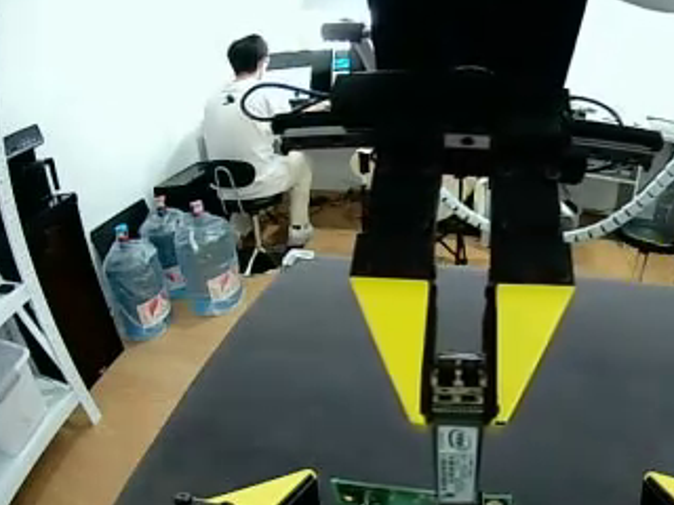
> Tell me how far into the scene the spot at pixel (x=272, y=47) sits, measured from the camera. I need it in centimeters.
It's about 307.0 centimeters away.
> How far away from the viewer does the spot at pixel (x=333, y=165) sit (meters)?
3.187 meters, roughly.
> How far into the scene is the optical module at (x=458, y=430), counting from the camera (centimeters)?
About 12.4 centimeters from the camera.
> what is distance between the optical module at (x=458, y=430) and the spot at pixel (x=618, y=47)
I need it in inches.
Somewhere around 117.6 inches.
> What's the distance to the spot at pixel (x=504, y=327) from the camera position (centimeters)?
12.7 centimeters, roughly.
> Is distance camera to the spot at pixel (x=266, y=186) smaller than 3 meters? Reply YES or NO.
YES
